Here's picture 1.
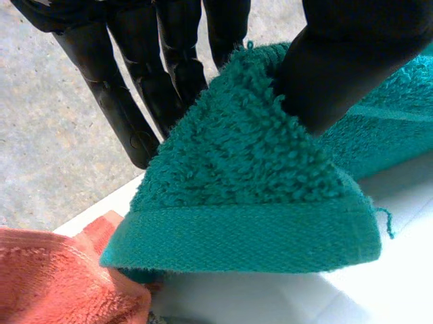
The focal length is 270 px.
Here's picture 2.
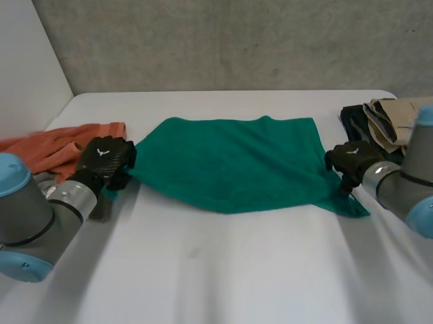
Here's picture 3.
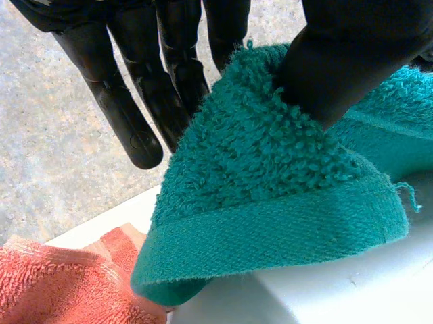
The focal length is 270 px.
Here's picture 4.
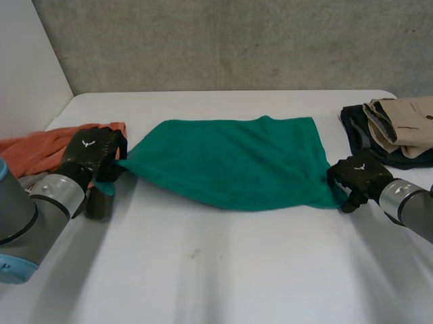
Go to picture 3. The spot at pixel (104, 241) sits 349 mm from the camera.
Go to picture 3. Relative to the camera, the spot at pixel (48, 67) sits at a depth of 541 mm.
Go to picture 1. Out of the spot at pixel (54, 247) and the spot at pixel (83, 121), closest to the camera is the spot at pixel (54, 247).
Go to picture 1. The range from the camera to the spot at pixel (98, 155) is 584 mm.
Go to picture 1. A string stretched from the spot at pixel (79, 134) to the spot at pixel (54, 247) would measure 469 mm.
